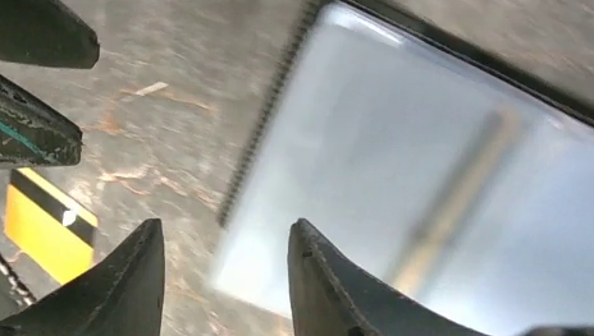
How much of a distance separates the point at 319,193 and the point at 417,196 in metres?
0.036

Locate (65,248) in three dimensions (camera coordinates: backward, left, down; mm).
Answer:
(-294, 128, 45)

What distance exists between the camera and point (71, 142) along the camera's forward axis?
14.7 cm

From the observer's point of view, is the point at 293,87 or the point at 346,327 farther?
the point at 293,87

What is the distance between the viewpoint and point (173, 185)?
0.241 meters

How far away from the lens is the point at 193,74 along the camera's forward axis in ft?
0.741

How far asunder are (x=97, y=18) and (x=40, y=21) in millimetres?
94

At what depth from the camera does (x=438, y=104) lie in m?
0.173

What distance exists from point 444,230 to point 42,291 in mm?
248

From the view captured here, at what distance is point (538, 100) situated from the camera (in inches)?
6.23

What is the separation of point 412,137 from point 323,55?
42 millimetres

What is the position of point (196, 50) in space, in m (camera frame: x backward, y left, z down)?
(-0.223, 0.041, -0.048)

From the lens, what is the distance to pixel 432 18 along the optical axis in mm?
171

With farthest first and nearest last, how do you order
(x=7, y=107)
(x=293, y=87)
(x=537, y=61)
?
(x=293, y=87) > (x=537, y=61) > (x=7, y=107)

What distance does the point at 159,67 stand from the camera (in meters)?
0.236

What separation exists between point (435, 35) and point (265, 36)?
0.206 ft

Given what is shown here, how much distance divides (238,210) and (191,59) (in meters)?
0.065

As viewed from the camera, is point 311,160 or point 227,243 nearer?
point 311,160

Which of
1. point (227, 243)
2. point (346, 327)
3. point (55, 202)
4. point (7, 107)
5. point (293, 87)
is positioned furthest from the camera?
point (55, 202)

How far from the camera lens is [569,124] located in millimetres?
155

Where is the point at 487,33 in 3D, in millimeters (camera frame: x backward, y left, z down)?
(-163, -53, -38)

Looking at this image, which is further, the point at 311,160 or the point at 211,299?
the point at 211,299

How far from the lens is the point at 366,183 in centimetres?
19.0
